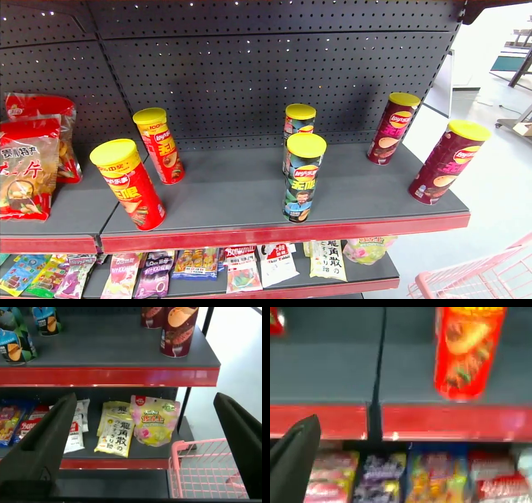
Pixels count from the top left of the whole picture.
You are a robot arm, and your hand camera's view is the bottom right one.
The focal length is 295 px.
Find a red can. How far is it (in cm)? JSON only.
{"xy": [470, 332], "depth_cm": 29.4}
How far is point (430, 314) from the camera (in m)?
0.53
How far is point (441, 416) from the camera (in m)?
0.35
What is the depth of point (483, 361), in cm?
31.9
